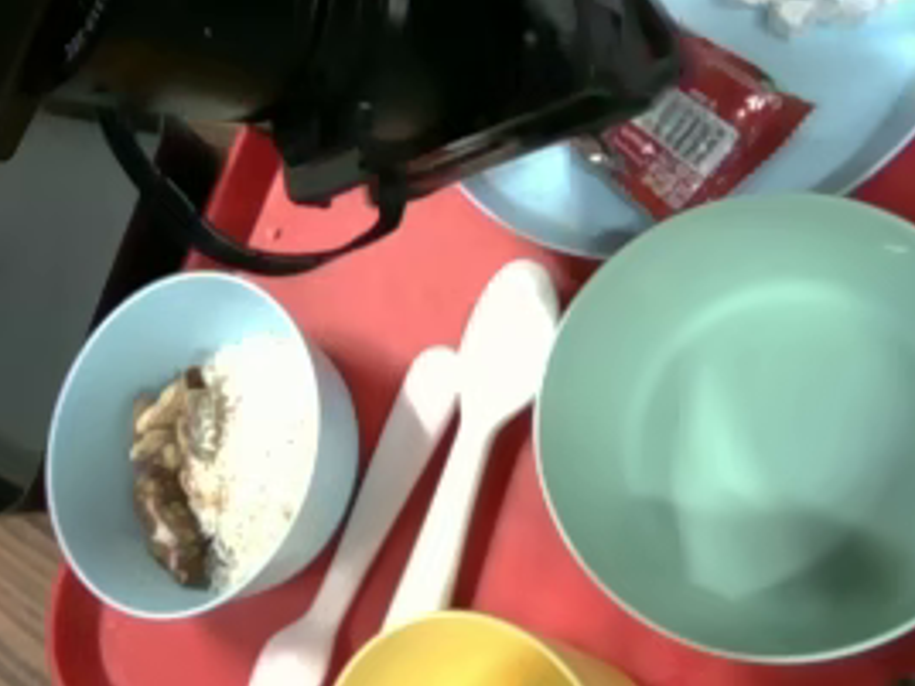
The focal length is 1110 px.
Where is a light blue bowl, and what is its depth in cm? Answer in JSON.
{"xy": [196, 312], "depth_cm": 40.5}
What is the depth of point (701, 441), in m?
0.33
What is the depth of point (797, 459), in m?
0.31
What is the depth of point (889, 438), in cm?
30.0
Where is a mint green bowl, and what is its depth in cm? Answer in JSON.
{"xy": [786, 397], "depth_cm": 31.7}
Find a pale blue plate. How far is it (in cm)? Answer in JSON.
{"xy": [879, 69], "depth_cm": 32.8}
